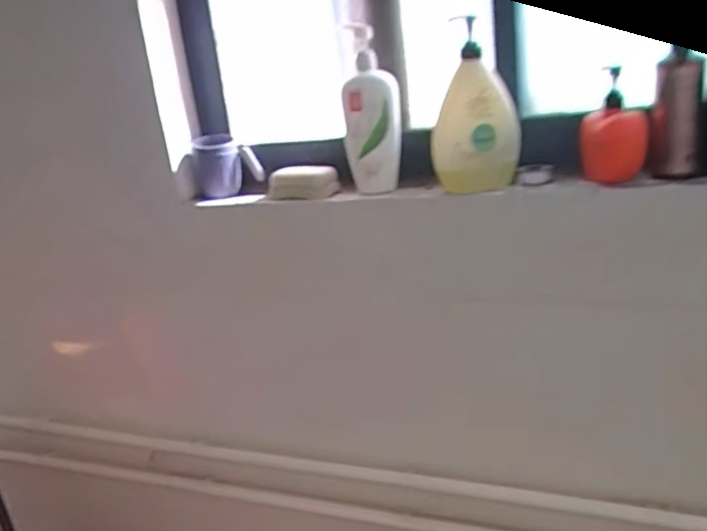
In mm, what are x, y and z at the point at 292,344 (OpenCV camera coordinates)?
(-127, 165, 1246)

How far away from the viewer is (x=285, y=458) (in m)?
1.19

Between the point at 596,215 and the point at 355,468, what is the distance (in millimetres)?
631

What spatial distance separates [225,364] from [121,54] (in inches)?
26.51

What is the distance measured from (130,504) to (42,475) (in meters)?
0.24

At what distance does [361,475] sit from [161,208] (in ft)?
2.10

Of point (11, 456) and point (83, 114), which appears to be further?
point (11, 456)

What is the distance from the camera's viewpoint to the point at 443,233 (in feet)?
3.29

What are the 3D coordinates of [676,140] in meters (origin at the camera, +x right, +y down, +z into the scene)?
(0.445, -0.172, 0.821)

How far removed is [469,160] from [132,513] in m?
1.12

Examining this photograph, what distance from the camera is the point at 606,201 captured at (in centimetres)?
86.9

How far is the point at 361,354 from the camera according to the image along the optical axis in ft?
3.95

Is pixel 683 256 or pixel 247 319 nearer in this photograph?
pixel 683 256

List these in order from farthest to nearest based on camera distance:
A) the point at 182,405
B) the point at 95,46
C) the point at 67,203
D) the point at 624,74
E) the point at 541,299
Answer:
the point at 182,405
the point at 67,203
the point at 95,46
the point at 541,299
the point at 624,74

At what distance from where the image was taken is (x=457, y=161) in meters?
0.96

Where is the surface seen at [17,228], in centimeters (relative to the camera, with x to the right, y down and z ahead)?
(-78.0, -8.5, 138.2)

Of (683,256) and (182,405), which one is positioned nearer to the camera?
(683,256)

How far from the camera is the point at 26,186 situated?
1331mm

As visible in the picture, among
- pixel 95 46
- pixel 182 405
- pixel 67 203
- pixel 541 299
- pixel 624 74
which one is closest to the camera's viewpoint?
pixel 624 74

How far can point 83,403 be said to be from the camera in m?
1.50

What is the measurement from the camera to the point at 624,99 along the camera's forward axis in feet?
2.88

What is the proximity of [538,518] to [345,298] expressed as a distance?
1.692 feet

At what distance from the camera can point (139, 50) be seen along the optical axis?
3.556ft
